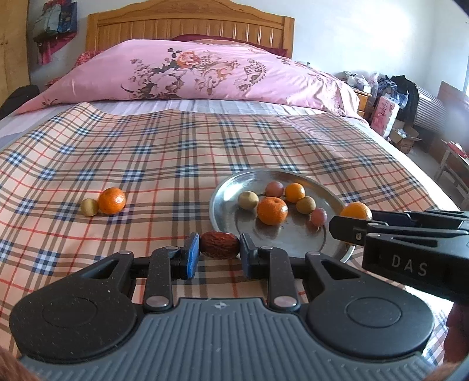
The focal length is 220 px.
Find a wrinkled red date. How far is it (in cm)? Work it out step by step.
Location: (220, 244)
Edge pixels: (217, 259), (221, 231)
Span in the image = √((221 − 217)² + (259 − 231)²) = 28 px
Actual span ≈ 1.9 cm
Depth = focal length × actual span / span in the image = 220 × 1.9 / 28 = 14.9 cm
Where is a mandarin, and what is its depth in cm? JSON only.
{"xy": [111, 200], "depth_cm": 28.6}
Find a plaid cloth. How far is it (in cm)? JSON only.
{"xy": [146, 152], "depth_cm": 44.9}
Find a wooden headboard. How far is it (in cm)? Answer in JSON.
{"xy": [190, 26], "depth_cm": 156.4}
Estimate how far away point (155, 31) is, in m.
1.538
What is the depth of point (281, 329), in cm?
4.7
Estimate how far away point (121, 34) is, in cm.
148.8
